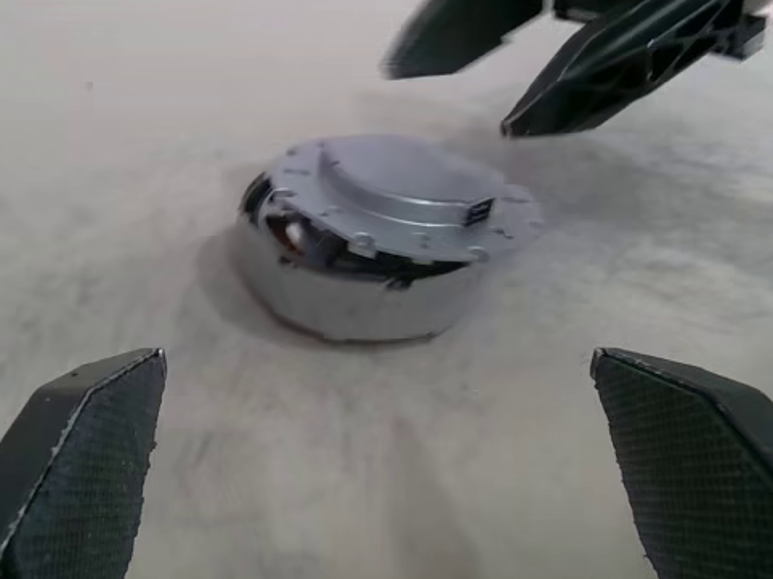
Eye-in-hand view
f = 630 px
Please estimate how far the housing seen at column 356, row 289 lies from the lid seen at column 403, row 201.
29mm
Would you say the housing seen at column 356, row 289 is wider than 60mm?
Yes
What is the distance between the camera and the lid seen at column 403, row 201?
185mm
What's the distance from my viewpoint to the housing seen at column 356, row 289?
184mm
